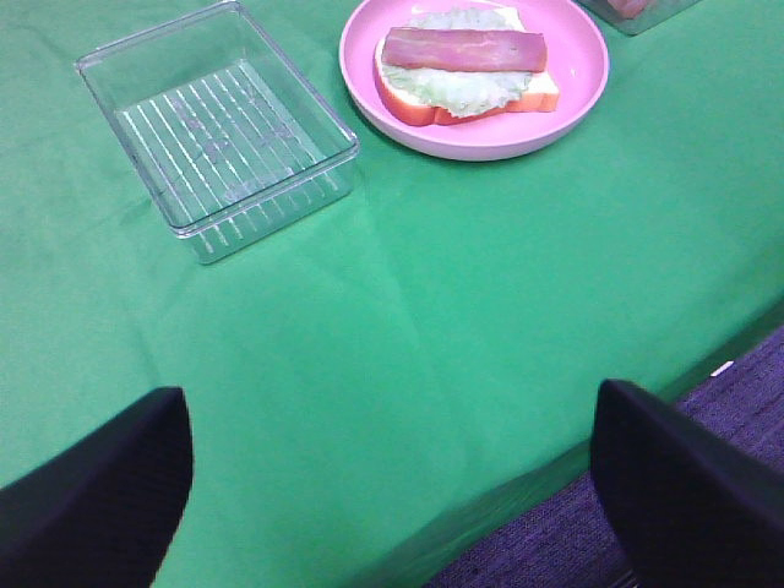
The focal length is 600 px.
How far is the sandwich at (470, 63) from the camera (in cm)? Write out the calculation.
Actual size ≈ 13.3 cm
Edges: (375, 76), (545, 54)
Apparent size = √((545 − 375)² + (76 − 54)²) = 171 px
Distance from the camera = focal length × actual size ÷ apparent size = 600 × 13.3 ÷ 171 = 46.7 cm
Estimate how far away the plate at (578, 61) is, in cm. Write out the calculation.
Actual size ≈ 19.9 cm
Edges: (344, 80), (605, 80)
Apparent size = 605 − 344 = 261 px
Distance from the camera = focal length × actual size ÷ apparent size = 600 × 19.9 ÷ 261 = 45.7 cm
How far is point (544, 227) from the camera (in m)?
0.427
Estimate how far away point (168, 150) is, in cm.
46.2
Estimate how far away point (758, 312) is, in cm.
40.1
